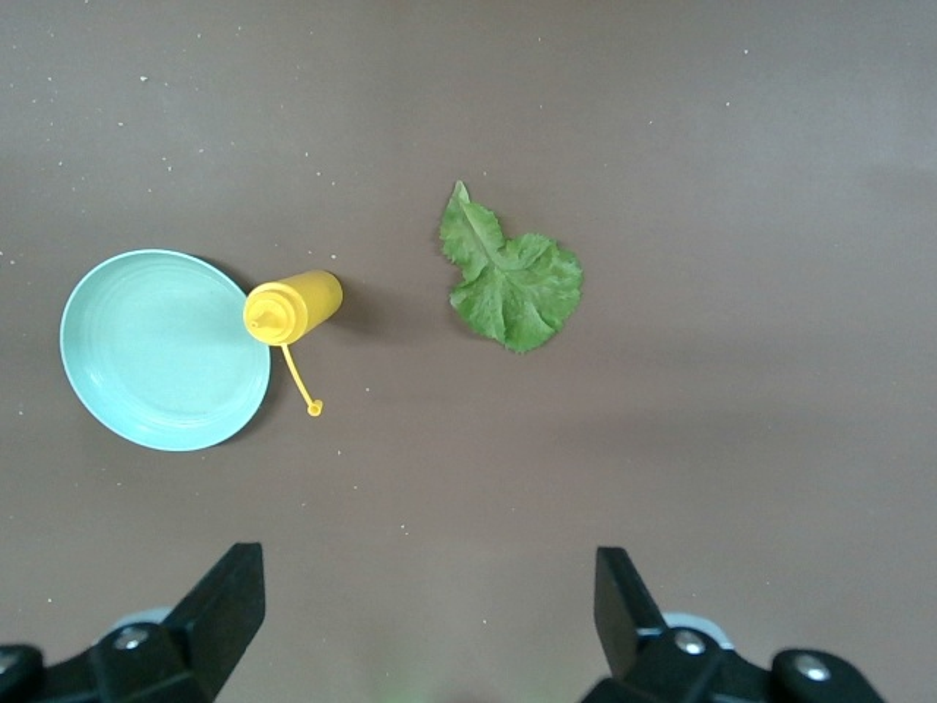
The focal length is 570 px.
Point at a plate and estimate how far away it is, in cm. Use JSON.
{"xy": [164, 362], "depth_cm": 55.9}
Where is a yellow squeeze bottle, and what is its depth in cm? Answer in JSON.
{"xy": [284, 308], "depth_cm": 40.6}
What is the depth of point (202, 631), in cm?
11.5
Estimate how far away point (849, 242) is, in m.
0.551
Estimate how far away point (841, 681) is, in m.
0.092
